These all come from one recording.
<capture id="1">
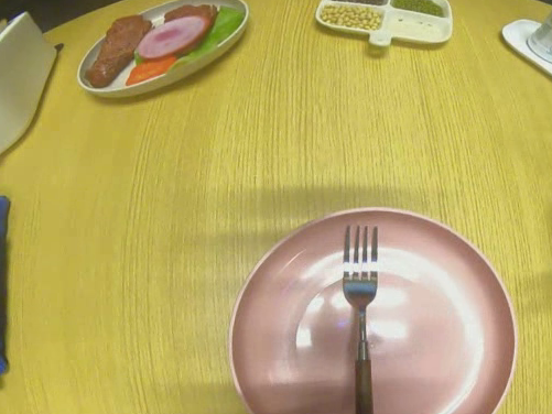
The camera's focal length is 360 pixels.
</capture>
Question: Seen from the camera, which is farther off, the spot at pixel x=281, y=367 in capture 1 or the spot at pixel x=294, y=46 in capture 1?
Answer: The spot at pixel x=294, y=46 in capture 1

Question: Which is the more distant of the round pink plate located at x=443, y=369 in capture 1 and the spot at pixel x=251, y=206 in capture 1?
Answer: The spot at pixel x=251, y=206 in capture 1

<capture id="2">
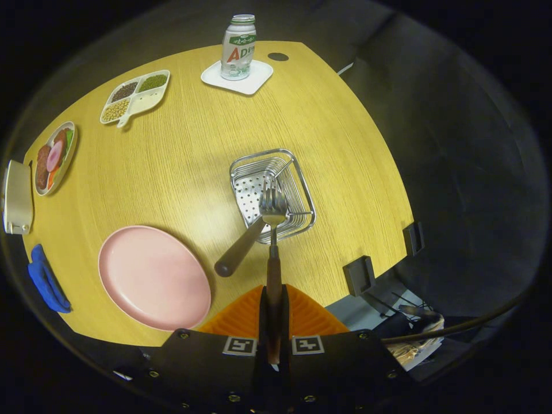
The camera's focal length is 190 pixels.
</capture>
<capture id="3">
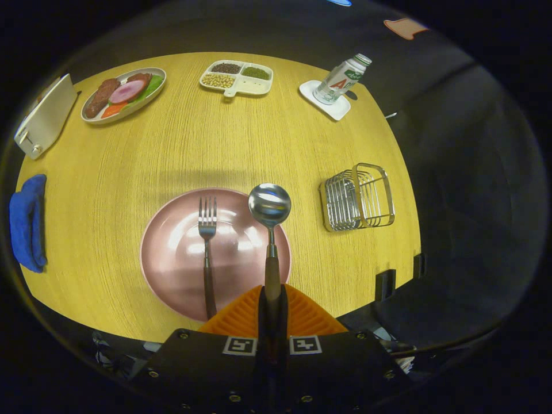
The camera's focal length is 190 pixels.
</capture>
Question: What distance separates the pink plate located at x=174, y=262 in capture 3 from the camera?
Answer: 21.6 centimeters

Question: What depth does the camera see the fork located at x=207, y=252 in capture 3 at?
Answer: 23.1 centimeters

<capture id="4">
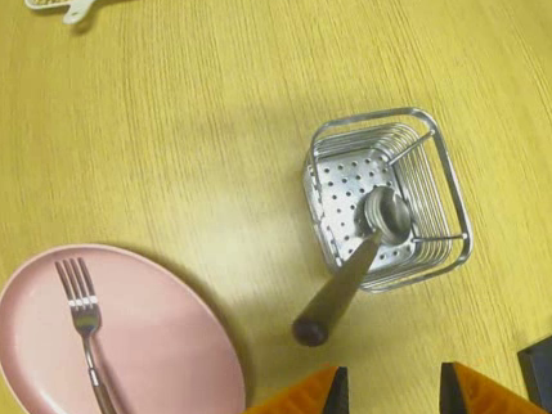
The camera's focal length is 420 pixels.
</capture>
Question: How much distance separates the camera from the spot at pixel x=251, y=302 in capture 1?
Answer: 23.5 centimeters

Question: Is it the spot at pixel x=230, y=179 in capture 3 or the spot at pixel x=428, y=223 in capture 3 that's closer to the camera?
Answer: The spot at pixel x=230, y=179 in capture 3

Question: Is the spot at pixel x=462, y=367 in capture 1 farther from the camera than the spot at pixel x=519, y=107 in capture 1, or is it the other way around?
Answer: The spot at pixel x=519, y=107 in capture 1

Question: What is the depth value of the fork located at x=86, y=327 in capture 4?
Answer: 28.3 centimeters

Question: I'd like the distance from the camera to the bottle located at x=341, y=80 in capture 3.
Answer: 31.5 centimeters

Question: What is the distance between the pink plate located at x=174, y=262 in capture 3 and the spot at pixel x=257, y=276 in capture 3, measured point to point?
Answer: 11.8 centimeters

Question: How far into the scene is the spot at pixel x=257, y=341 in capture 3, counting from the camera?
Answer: 6.2 centimeters

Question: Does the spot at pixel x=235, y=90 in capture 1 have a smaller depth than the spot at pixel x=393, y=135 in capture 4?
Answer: No

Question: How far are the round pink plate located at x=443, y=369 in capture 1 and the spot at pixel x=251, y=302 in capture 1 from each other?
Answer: 14.8 centimeters

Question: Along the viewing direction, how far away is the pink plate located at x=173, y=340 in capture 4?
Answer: 28.4 centimeters

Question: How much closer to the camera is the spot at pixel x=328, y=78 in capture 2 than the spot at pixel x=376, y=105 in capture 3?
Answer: 16.9 centimeters

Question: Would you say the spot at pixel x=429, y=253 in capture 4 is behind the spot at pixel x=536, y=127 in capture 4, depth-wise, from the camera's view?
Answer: No

